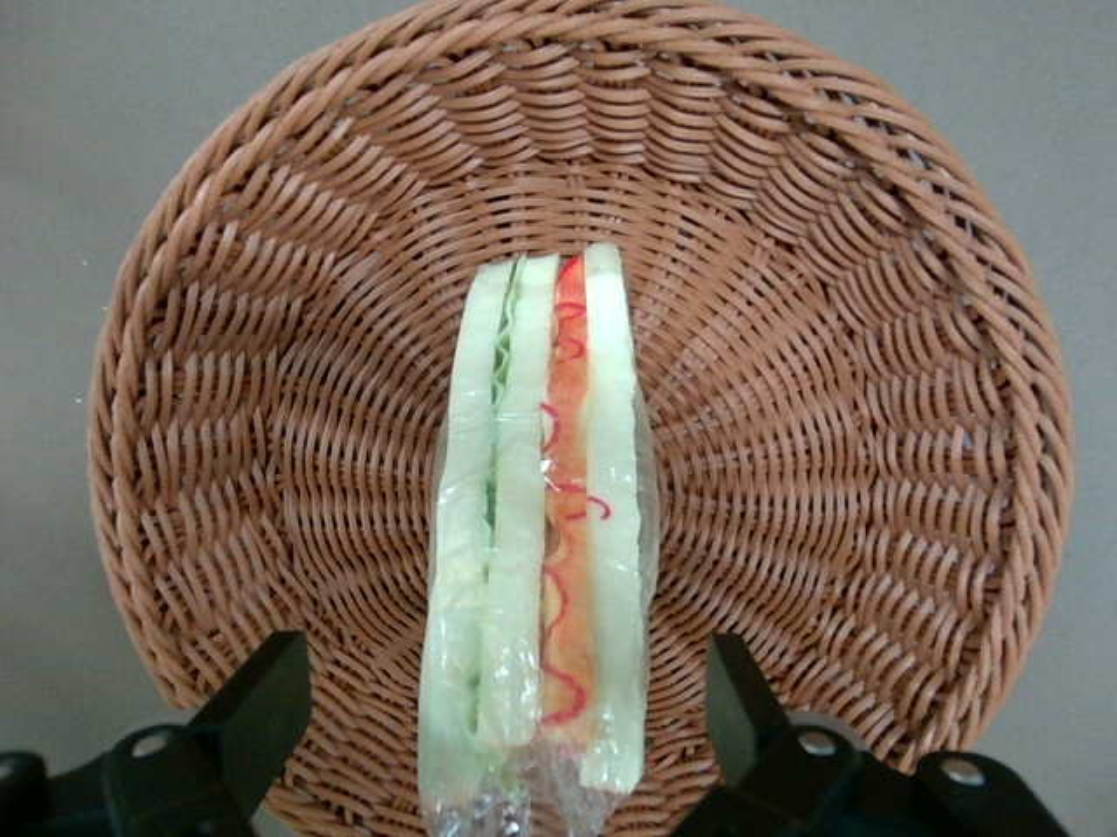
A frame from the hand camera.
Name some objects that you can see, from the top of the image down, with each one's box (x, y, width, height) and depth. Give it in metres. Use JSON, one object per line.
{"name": "brown wicker basket", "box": [91, 0, 981, 834], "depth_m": 0.235}
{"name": "wrapped sandwich", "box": [419, 244, 239, 593], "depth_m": 0.142}

